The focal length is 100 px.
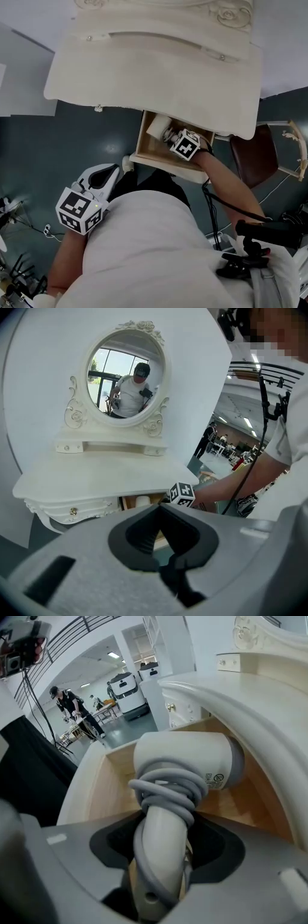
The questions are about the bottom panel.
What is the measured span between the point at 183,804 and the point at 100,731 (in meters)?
2.997

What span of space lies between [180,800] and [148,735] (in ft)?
0.248

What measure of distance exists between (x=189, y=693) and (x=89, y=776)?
0.747 feet

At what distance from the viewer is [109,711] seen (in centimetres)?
306.4

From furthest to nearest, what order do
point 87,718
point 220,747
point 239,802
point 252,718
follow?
point 87,718 → point 239,802 → point 220,747 → point 252,718

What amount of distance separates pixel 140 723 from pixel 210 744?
217.9cm

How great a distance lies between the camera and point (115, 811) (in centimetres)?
16.9

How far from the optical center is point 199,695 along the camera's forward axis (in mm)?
111

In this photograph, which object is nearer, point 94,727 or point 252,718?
point 252,718

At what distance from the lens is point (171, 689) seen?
23.5 centimetres

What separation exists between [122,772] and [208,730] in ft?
0.701

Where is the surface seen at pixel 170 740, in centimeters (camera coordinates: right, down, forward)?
(1.6, -3.1, 9.7)

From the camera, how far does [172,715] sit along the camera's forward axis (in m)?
0.391

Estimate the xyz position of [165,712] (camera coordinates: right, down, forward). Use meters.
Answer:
(0.125, -0.703, 1.060)

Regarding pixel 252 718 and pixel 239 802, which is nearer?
pixel 252 718

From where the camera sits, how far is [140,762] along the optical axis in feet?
0.340

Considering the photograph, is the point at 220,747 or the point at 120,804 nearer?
the point at 220,747

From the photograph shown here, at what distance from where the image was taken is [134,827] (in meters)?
0.070

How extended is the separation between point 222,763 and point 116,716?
3759 millimetres

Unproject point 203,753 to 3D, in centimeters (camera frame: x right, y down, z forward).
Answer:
(4.9, -1.7, 8.7)

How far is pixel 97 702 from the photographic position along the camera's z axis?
3369mm

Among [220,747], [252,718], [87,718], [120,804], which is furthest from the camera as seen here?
[87,718]

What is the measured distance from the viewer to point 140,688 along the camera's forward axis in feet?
6.010
